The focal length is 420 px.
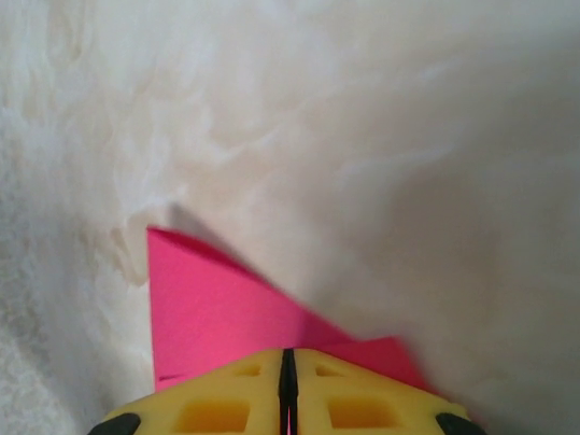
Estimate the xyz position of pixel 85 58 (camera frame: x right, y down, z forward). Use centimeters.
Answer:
(-7.3, -5.6, 14.8)

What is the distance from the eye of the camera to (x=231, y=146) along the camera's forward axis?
0.100 metres

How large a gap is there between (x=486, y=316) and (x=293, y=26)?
62mm

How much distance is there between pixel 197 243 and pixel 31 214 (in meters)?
0.165

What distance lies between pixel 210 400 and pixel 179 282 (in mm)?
53

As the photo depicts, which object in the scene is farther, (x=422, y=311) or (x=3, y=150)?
(x=3, y=150)

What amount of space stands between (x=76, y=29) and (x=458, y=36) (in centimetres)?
14.0

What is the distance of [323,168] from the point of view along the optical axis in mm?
82

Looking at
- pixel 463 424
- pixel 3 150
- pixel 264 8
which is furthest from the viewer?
pixel 3 150

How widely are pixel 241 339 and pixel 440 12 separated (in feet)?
0.271

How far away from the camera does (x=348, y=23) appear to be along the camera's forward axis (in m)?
0.072

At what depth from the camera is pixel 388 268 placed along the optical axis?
0.249ft

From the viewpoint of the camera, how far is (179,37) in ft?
0.351

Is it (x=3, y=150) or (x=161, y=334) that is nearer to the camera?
(x=161, y=334)

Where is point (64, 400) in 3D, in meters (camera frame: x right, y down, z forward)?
(-0.135, 0.109, 0.251)

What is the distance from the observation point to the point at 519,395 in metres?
0.064

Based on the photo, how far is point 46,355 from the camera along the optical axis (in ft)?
0.860

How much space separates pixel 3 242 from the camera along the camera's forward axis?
0.960ft

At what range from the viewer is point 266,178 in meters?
0.094

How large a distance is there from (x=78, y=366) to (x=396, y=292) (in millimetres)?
203

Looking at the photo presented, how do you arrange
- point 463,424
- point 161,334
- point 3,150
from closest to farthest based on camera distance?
point 463,424 → point 161,334 → point 3,150

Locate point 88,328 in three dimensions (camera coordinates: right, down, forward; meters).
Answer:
(-0.093, 0.052, 0.196)

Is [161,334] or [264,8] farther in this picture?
[161,334]
